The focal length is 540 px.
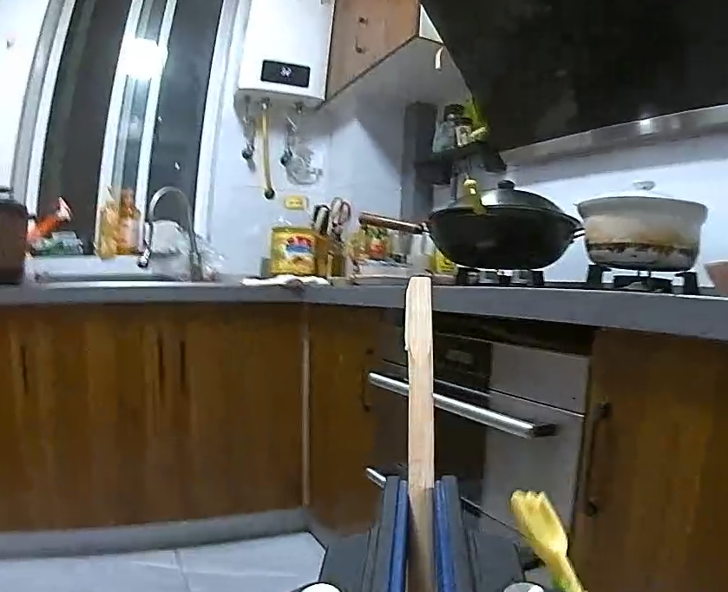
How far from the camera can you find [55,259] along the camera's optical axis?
174.3 cm

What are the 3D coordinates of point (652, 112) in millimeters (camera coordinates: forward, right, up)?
(1046, 643, 443)

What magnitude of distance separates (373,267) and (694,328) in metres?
1.355

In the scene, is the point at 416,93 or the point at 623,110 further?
the point at 416,93

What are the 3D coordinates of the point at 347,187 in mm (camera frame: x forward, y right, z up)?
(1996, -66, 409)

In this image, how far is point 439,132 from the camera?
72.35 inches

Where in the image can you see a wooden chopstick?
[420, 388]

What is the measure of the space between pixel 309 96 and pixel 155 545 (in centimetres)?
166.7

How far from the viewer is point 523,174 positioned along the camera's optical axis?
157.0 cm

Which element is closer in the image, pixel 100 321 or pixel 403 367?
pixel 403 367

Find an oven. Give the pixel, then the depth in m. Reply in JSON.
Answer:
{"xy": [474, 388], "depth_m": 0.851}

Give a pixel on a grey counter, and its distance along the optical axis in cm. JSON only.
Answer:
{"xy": [683, 310], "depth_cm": 48.3}

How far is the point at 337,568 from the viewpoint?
0.086 m

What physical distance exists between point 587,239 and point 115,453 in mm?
1300

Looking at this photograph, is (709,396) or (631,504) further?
(631,504)

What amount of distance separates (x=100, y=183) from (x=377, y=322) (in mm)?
1414

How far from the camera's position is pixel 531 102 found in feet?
4.386

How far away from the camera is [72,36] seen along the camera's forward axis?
1814mm

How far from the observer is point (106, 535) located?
1316 mm

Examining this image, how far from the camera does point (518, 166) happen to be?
1582 millimetres
